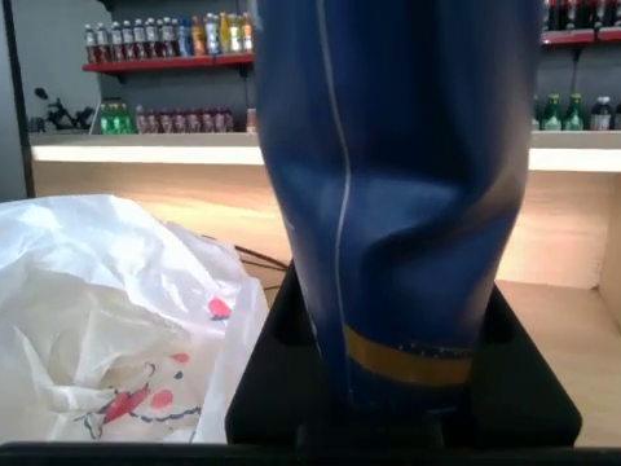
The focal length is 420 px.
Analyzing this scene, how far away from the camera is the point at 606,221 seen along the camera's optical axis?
1.333 ft

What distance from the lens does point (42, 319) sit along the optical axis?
14.35 inches

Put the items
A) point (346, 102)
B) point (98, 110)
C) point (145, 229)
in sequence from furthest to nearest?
point (98, 110) > point (145, 229) > point (346, 102)

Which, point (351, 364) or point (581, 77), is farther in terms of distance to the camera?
point (581, 77)

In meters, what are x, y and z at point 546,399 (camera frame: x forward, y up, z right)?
(0.064, -0.027, 0.038)

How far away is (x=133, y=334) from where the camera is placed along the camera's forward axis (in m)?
0.365

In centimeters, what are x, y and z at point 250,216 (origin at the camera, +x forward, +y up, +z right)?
(58.8, 2.2, -8.1)

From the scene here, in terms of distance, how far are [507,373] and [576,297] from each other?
1.436ft

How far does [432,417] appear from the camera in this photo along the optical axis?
0.210 feet

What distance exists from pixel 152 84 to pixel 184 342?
1.859 metres

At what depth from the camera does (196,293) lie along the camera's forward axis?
33.0 cm

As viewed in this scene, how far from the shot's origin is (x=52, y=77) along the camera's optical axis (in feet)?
6.635

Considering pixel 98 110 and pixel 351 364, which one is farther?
pixel 98 110

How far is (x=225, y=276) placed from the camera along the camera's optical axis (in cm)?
29.3

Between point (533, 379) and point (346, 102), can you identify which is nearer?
point (346, 102)

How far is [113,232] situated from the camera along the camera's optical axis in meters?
0.319

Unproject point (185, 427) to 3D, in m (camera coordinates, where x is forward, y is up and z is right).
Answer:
(0.299, -0.135, -0.085)

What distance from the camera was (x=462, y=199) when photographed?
0.154 ft

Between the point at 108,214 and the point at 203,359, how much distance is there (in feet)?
0.443

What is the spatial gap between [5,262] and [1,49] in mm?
379

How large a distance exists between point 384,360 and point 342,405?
13mm

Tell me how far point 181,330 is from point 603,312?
0.397 meters

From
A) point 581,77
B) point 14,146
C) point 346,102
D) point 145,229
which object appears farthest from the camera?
point 581,77
